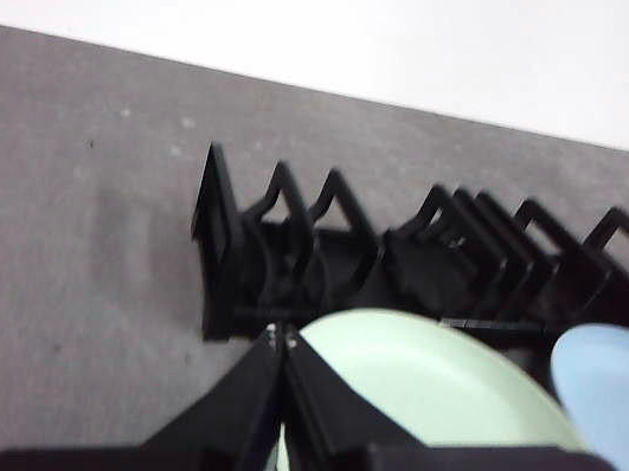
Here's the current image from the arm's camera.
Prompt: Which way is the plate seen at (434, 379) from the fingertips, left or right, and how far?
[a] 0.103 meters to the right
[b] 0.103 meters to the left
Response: a

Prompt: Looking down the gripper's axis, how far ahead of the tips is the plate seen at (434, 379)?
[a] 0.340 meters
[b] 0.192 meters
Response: b

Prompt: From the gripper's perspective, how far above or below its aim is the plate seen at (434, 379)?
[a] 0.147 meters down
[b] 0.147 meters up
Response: a

